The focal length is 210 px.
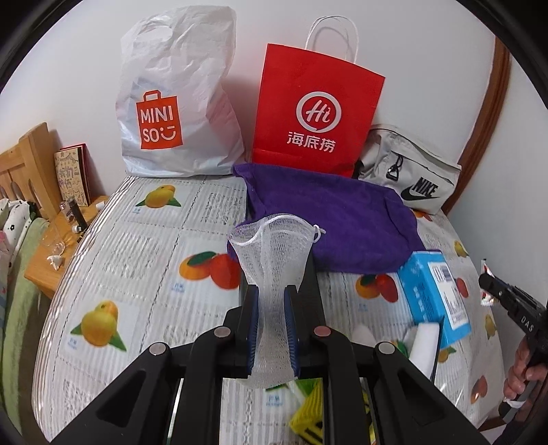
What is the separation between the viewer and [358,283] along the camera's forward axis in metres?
0.287

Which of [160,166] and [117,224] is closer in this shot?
[117,224]

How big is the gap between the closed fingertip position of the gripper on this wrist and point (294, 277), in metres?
0.021

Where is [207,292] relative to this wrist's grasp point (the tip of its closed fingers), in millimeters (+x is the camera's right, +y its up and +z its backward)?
(-77, -32, -112)

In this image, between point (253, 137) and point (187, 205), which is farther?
point (253, 137)

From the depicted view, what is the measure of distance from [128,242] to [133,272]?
5.7 cm

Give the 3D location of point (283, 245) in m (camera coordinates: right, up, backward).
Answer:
(0.009, -0.005, -0.143)

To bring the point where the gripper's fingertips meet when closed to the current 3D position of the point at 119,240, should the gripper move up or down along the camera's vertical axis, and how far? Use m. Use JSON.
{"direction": "up", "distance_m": 0.031}

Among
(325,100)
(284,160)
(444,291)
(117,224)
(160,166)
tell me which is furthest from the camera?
(284,160)

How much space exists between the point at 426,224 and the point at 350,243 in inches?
12.10

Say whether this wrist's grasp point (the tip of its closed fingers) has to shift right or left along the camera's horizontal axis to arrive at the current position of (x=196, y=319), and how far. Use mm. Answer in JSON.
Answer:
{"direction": "left", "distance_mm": 84}

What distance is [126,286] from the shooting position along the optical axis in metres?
0.220

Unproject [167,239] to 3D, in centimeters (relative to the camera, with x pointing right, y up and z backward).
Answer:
(-15.1, -0.3, -28.2)

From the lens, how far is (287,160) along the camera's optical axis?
0.417 metres

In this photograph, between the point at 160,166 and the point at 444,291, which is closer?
the point at 444,291

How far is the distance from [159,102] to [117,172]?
1.381 feet

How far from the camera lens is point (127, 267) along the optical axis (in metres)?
0.238

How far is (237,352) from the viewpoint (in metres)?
0.068

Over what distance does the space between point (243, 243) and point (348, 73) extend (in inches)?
14.23

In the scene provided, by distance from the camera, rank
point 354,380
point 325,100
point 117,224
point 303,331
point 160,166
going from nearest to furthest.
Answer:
point 354,380 < point 303,331 < point 117,224 < point 325,100 < point 160,166

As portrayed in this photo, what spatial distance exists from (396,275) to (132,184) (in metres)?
0.526

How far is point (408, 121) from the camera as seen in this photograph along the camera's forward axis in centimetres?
43.3

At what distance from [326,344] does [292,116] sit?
15.22 inches

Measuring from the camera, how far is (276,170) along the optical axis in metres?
0.391

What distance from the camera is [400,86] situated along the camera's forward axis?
0.361m

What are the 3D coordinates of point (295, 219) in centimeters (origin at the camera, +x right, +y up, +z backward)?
(1.8, 1.3, -15.3)

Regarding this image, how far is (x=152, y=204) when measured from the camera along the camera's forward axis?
1.059ft
